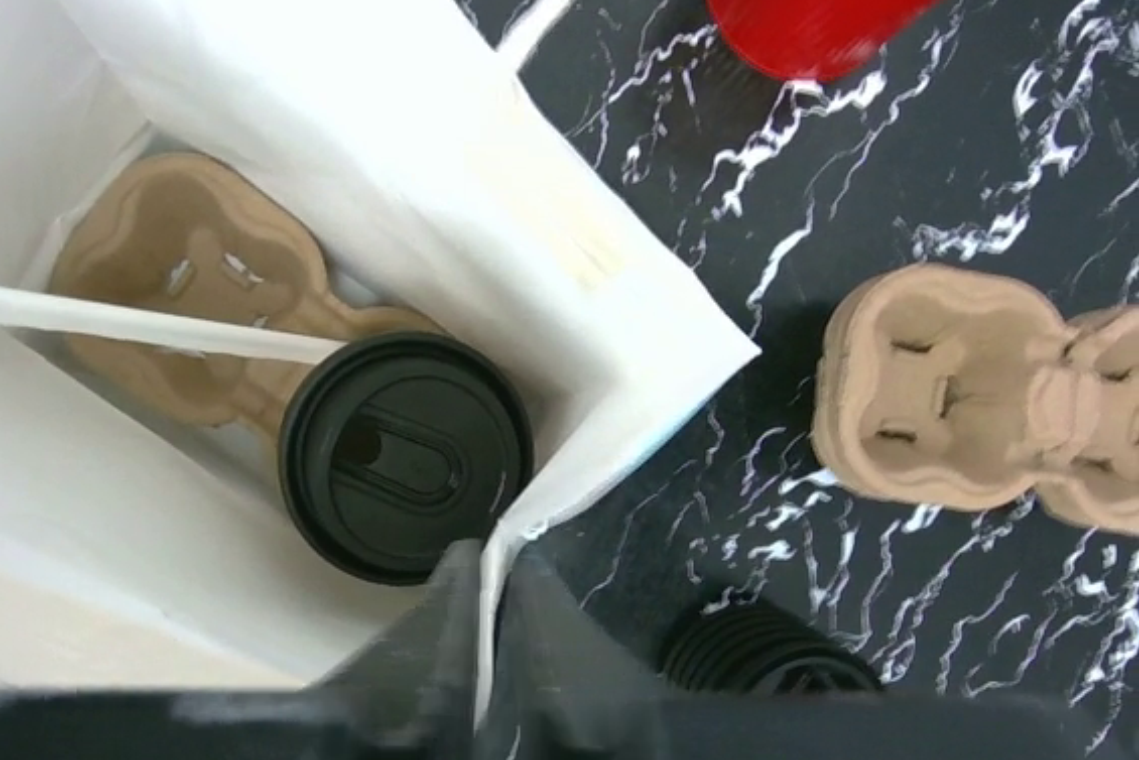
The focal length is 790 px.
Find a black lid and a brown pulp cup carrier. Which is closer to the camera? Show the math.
Black lid: at (404, 462), depth ≈ 26.6 cm
Brown pulp cup carrier: at (964, 398), depth ≈ 38.9 cm
Comparison: 26.6 < 38.9
Closer to the camera: black lid
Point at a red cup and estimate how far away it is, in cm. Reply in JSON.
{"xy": [799, 19], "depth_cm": 35.8}
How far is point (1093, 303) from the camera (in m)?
0.430
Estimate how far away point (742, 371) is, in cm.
41.4
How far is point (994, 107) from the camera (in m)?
0.418
